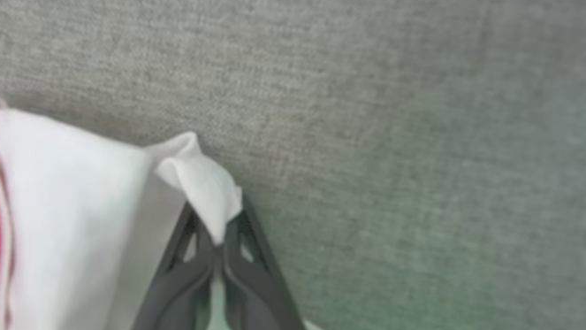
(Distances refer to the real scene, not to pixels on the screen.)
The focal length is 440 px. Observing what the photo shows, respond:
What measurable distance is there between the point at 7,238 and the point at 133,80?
4.2cm

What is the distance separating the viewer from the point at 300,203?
0.311ft

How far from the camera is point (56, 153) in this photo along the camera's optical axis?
3.08 inches

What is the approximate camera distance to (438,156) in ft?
0.310

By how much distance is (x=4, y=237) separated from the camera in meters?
0.076

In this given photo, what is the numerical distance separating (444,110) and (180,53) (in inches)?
2.18

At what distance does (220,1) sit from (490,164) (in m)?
0.064

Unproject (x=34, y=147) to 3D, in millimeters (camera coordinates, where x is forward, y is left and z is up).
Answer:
(78, 51, 4)

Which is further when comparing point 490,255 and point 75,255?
point 490,255

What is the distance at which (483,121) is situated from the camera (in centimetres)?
9.4

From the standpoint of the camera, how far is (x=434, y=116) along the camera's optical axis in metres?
0.094

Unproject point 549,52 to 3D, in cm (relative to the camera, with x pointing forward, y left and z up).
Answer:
(9.3, -4.9, 2.2)

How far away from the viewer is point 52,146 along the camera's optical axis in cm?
7.8

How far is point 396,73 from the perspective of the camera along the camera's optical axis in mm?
93

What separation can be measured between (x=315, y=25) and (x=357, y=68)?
12 millimetres

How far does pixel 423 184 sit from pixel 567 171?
0.028 meters

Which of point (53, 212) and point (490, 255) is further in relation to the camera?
point (490, 255)

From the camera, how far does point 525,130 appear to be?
95 millimetres

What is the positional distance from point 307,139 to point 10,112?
0.063 meters

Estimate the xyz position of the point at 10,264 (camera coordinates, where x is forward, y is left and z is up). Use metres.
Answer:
(0.077, 0.056, -0.020)
